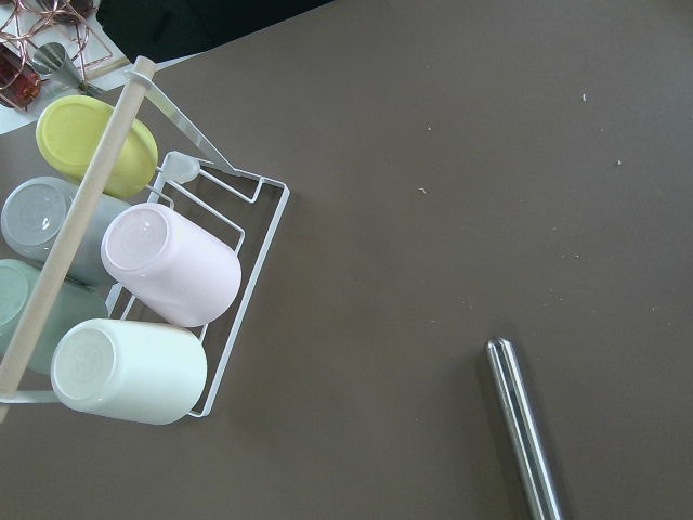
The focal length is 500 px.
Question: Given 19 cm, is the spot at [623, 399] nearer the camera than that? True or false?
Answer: False.

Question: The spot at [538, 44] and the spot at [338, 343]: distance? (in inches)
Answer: 13.7 in.

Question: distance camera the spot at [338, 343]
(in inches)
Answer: 17.8 in.

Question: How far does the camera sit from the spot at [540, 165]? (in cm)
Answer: 46.3 cm.

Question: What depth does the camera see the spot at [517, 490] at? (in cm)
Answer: 40.7 cm.

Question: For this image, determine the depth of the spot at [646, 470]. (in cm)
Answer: 39.7 cm.

